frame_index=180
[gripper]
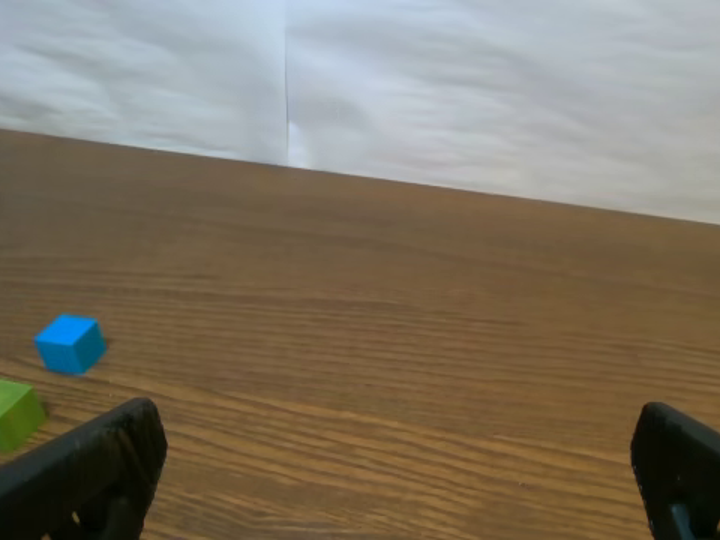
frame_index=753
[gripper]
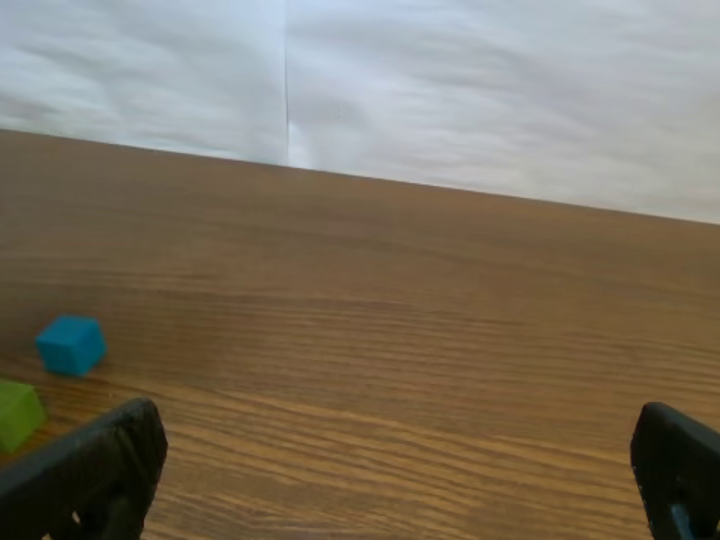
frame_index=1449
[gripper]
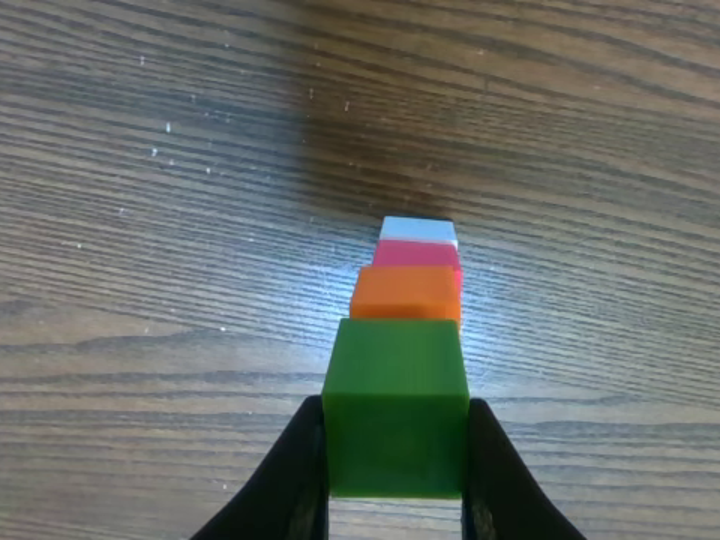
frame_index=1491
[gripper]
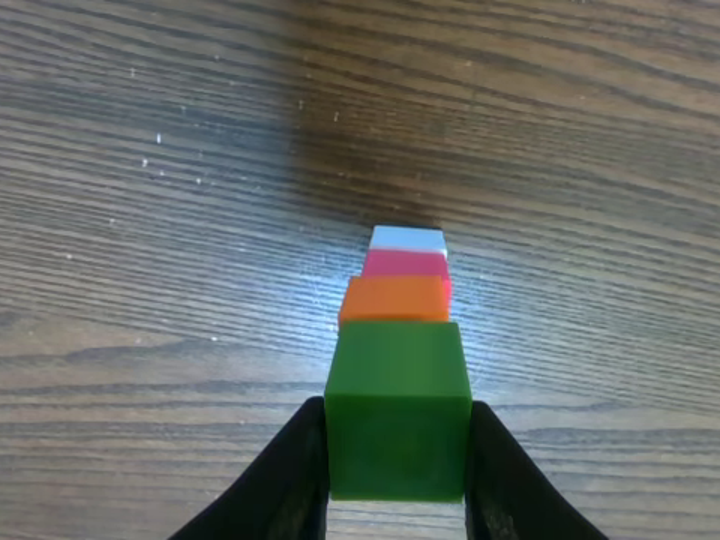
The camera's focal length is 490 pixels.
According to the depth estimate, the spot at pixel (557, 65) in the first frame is 0.522m from the camera.
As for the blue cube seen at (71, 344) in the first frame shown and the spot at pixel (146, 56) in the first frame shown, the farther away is the spot at pixel (146, 56) in the first frame shown.
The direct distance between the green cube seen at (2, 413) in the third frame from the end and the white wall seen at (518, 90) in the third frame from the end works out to 0.537m.
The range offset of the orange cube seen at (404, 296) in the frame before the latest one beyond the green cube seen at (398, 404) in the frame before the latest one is 0.032m.
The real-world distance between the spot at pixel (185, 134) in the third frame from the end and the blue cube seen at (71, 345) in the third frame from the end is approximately 0.413m.
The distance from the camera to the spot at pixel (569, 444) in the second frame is 0.296m.
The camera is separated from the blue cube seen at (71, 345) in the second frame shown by 0.326m.
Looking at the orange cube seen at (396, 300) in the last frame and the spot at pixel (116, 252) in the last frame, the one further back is the spot at pixel (116, 252) in the last frame.
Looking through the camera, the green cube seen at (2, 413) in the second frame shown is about 0.273m away.
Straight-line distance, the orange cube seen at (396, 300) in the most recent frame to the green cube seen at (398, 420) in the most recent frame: 0.036m.
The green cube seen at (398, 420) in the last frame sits 0.085m from the camera.
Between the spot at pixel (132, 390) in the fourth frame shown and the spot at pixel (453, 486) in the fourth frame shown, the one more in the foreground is the spot at pixel (453, 486) in the fourth frame shown.
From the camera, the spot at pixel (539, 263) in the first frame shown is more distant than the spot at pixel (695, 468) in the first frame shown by 0.408m.
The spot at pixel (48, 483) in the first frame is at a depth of 0.073m.
